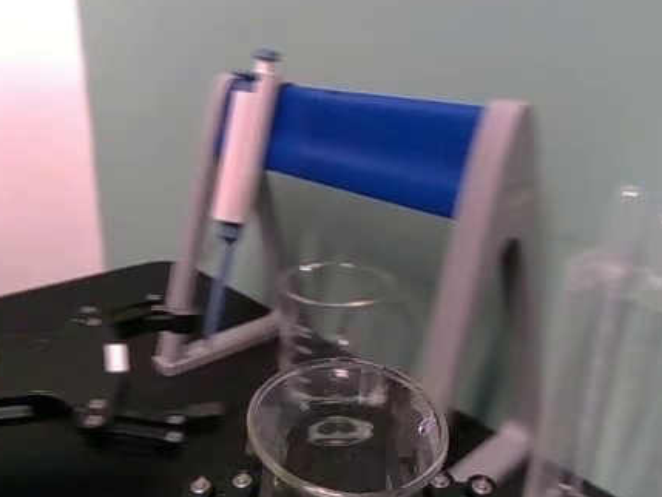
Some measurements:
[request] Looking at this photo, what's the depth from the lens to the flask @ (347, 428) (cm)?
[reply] Maybe 16.3 centimeters.
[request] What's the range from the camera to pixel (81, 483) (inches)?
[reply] Somewhere near 16.7 inches.
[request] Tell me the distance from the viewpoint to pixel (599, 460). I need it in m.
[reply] It's 0.441 meters away.
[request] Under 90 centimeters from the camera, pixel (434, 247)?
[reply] Yes.
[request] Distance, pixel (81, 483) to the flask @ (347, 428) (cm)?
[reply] About 34.1 centimeters apart.
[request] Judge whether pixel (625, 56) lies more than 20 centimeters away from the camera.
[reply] Yes.
